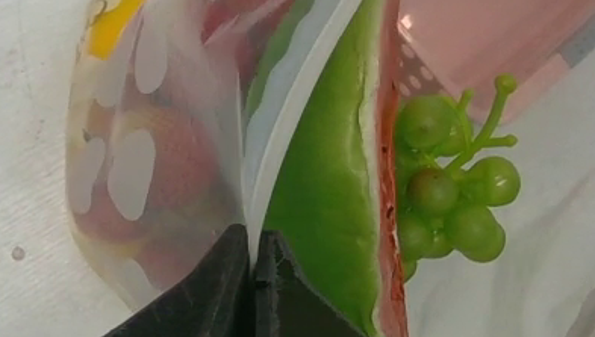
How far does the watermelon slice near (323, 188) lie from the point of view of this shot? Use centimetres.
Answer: roughly 17.6 centimetres
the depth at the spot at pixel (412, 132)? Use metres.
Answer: roughly 0.232 metres
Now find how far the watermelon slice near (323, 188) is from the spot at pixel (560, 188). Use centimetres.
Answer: roughly 29.5 centimetres
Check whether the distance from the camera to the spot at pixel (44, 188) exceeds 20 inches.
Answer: nope
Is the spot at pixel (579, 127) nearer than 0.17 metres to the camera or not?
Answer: nope
